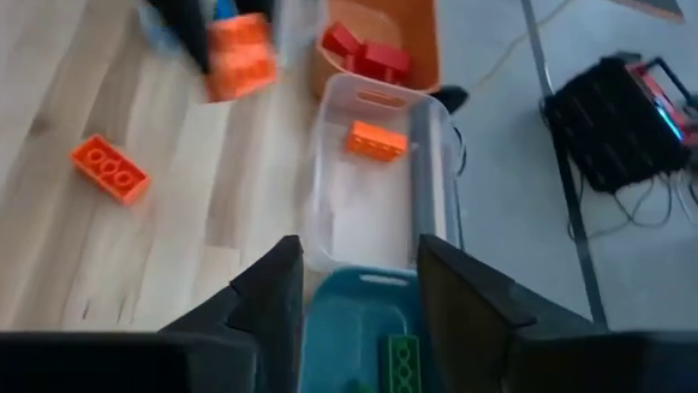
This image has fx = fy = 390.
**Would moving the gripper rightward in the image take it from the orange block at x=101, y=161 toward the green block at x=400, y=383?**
yes

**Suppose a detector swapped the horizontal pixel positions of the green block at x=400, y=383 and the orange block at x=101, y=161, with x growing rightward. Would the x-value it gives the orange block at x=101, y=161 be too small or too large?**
too large

